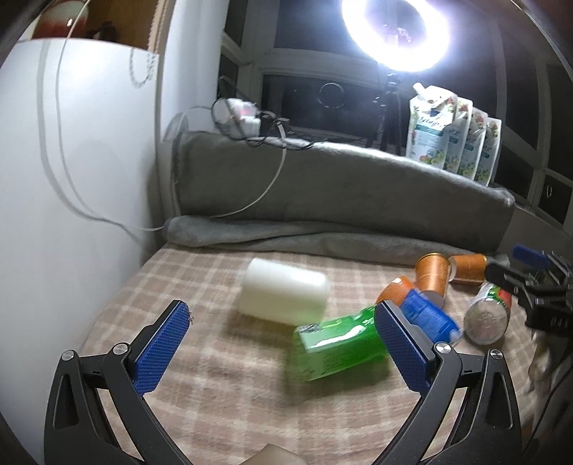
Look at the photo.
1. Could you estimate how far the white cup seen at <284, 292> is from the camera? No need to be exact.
Approx. 24 cm.
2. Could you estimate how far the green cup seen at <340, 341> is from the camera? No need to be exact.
Approx. 19 cm.
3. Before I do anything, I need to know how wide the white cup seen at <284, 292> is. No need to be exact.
Approx. 10 cm.
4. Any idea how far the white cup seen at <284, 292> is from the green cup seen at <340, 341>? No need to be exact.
Approx. 8 cm.
